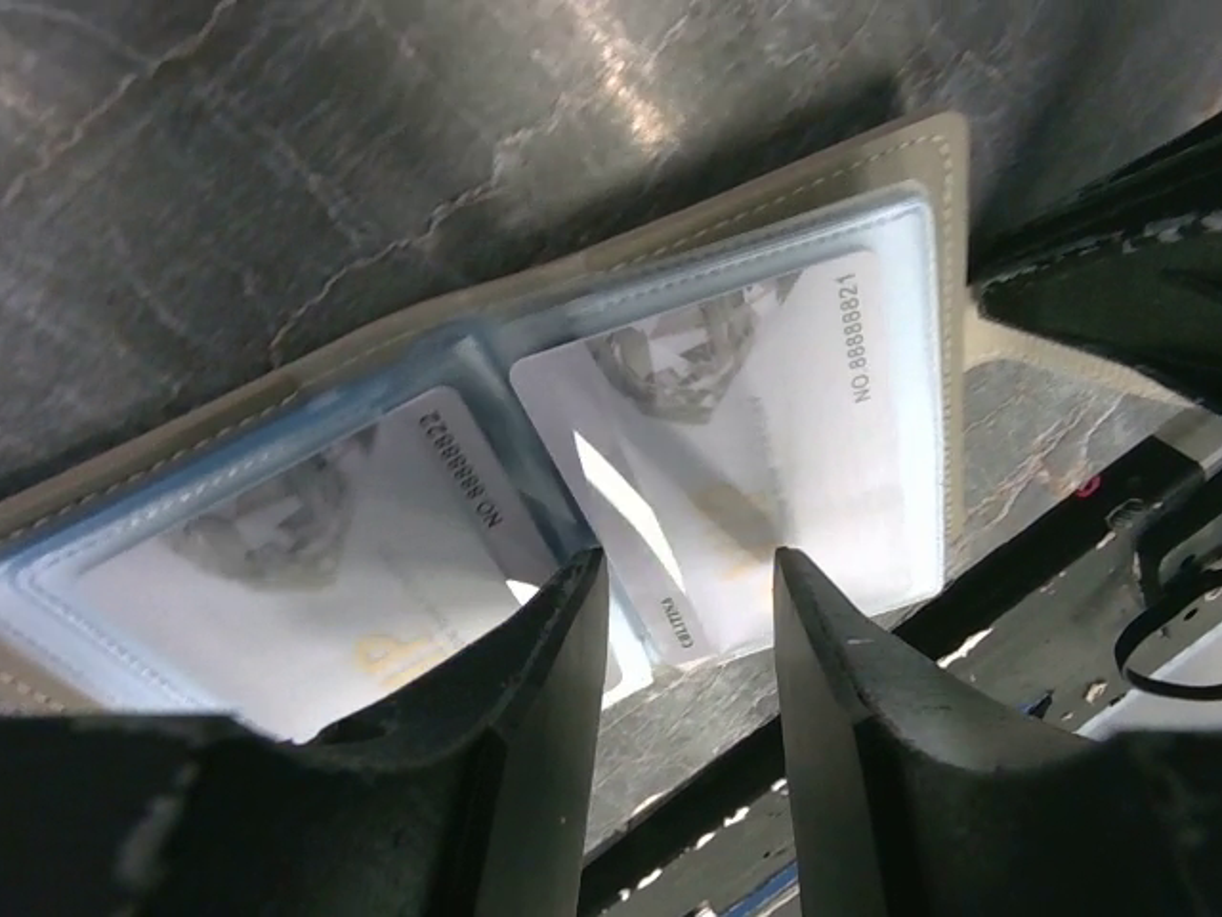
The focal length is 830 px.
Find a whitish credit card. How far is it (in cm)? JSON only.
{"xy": [713, 411], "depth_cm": 13.1}
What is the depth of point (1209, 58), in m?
0.147
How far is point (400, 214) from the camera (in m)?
0.105
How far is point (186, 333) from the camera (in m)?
0.103
